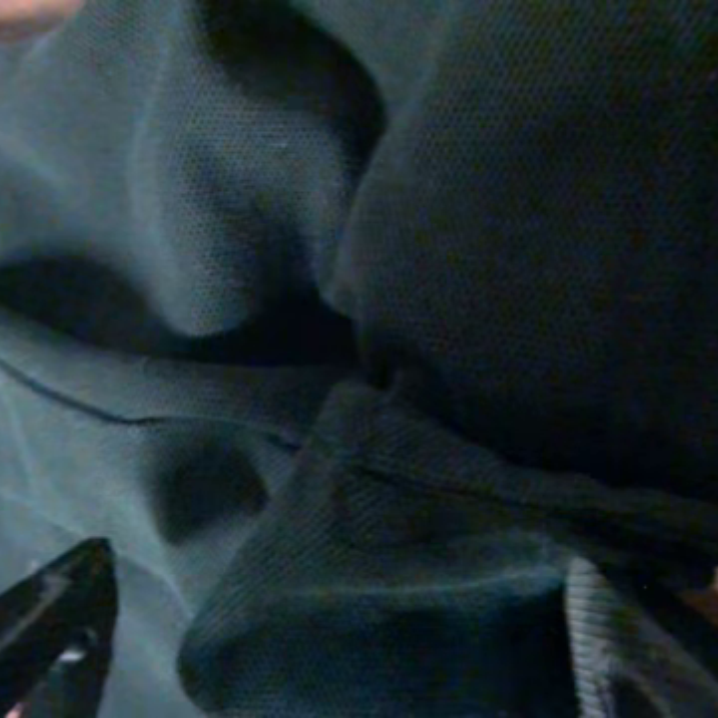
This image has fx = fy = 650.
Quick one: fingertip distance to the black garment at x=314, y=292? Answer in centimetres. Approximately 4.8 centimetres.
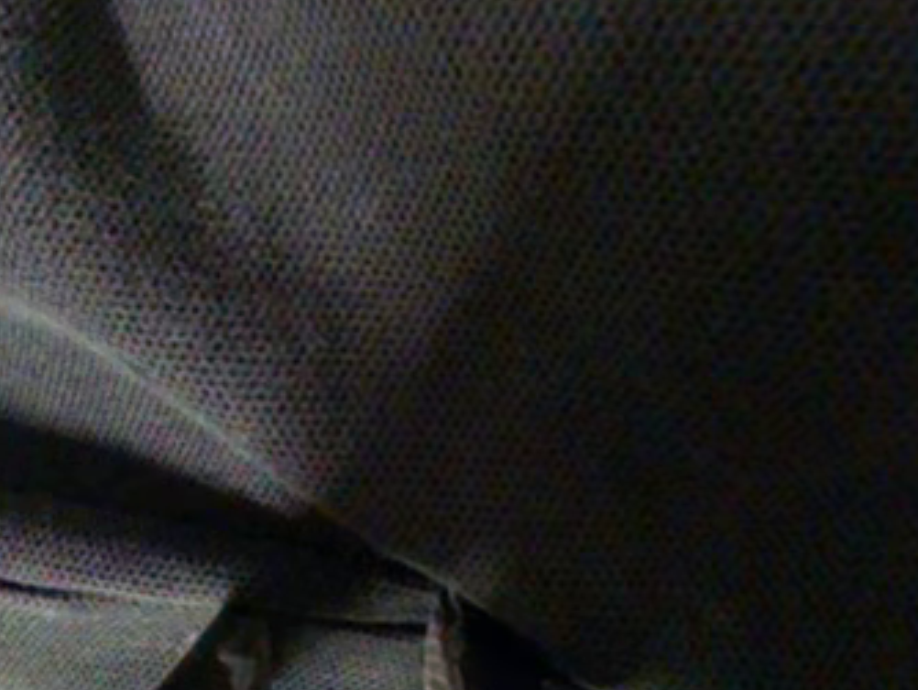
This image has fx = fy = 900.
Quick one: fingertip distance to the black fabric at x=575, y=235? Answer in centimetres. Approximately 5.4 centimetres.
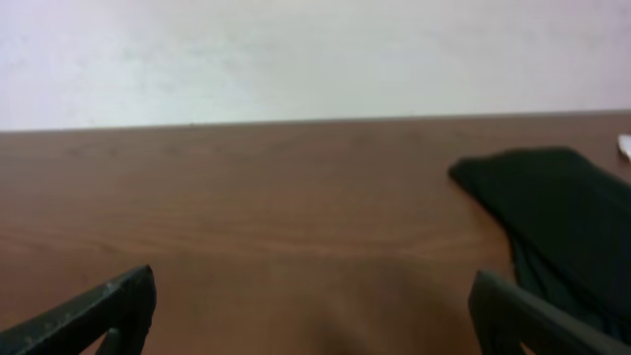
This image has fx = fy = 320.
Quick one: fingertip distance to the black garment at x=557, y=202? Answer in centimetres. Approximately 35.1 centimetres.
